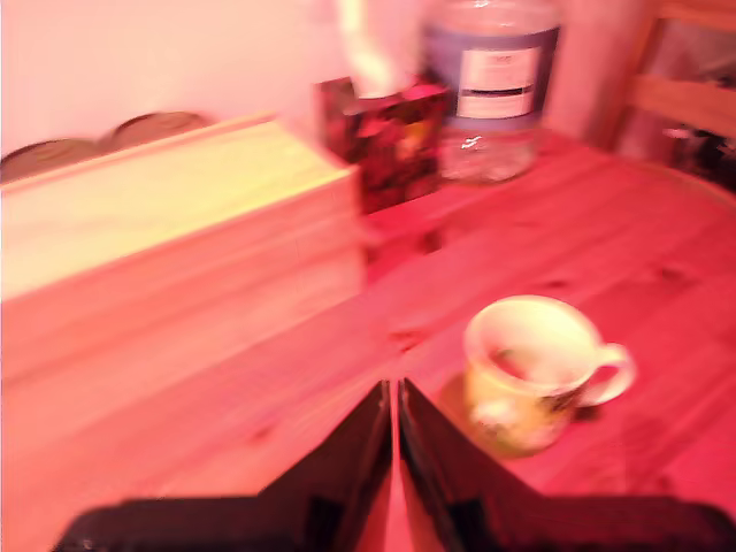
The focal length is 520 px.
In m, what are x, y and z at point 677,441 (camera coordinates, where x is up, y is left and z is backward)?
(-0.115, -0.219, -0.373)

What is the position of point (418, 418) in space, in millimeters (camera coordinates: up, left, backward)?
(-28, -9, -104)

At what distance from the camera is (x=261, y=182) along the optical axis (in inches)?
15.88

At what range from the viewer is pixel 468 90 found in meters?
0.576

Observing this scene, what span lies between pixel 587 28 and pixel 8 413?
875 mm

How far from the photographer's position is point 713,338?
44.3 centimetres

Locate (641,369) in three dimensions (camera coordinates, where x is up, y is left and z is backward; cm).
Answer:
(-7.2, -21.8, -42.1)

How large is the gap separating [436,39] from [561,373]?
387 millimetres

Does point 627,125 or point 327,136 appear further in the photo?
point 627,125

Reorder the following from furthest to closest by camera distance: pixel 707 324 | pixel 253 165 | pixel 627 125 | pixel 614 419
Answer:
1. pixel 627 125
2. pixel 707 324
3. pixel 253 165
4. pixel 614 419

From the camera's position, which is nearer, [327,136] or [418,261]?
[418,261]

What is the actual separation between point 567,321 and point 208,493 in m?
0.274

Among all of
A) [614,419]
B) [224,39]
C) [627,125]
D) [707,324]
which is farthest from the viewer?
[627,125]

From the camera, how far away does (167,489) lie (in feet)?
1.173

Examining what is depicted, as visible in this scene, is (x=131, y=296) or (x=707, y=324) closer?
(x=131, y=296)

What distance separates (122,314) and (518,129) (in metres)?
0.468

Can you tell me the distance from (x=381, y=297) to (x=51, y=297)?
269 millimetres

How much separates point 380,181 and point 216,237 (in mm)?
257

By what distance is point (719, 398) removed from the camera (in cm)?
39.8

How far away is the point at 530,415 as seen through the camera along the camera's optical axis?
33.7cm

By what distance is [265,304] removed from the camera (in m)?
0.432

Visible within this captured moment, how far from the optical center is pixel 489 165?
0.629 m

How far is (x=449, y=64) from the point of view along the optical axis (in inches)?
22.46
